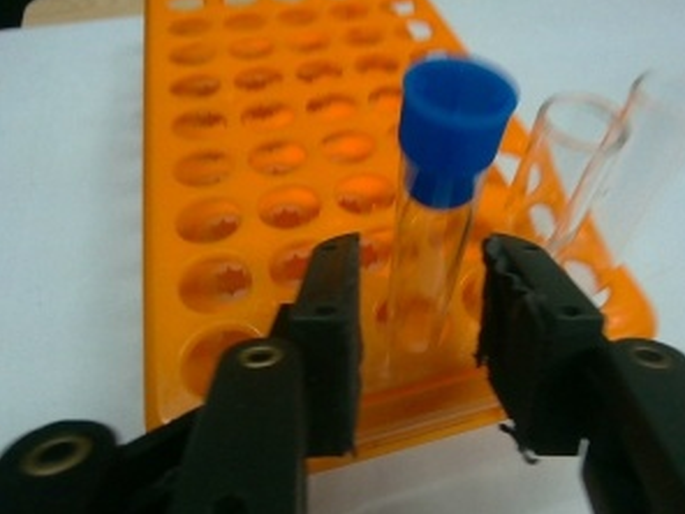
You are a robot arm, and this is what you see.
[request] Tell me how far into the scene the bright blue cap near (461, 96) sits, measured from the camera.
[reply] 2.6 inches.
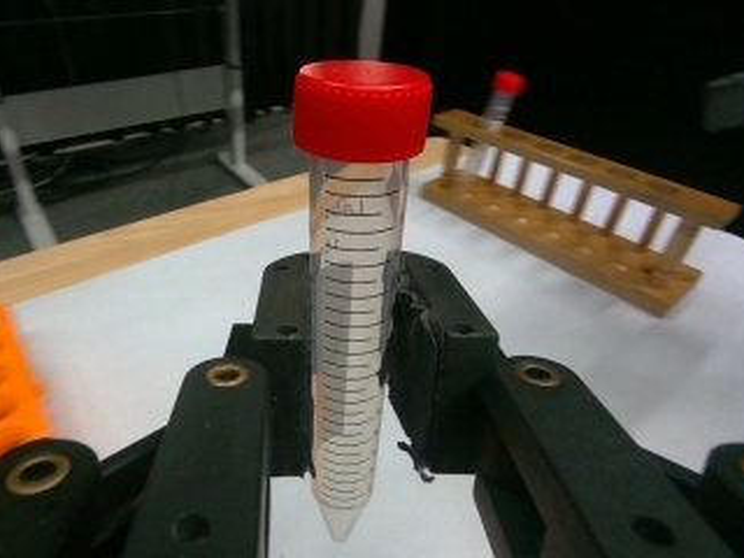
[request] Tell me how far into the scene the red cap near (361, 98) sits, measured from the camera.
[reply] 2.4 inches.
